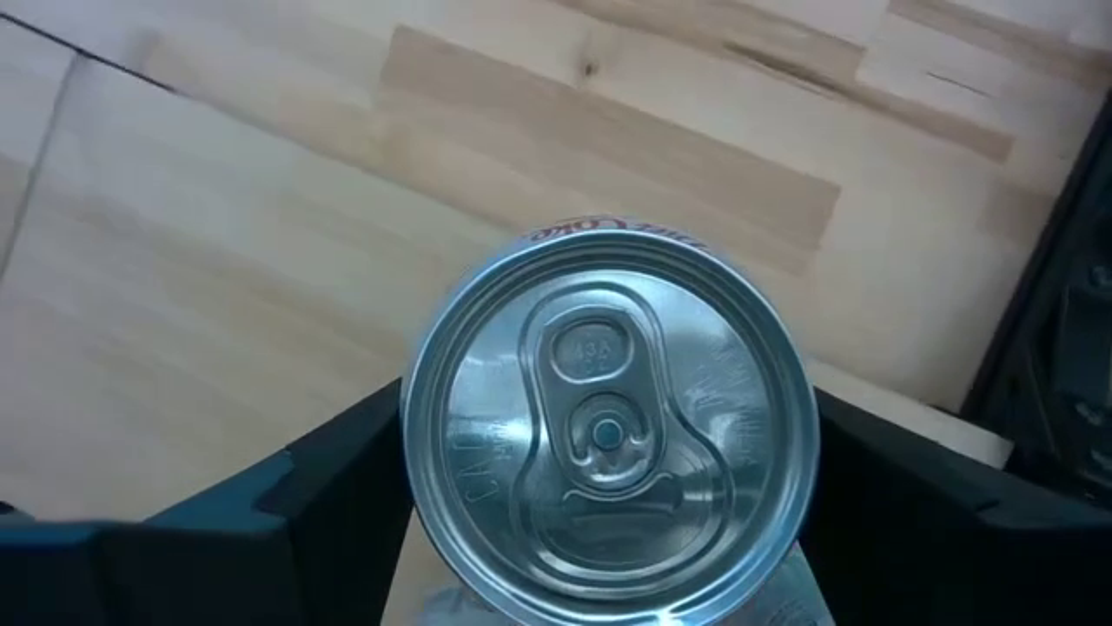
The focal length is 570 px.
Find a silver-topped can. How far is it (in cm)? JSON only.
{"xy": [612, 418], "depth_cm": 8.9}
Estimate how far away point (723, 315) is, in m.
0.089
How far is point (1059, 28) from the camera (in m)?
0.239
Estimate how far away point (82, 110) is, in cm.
24.2
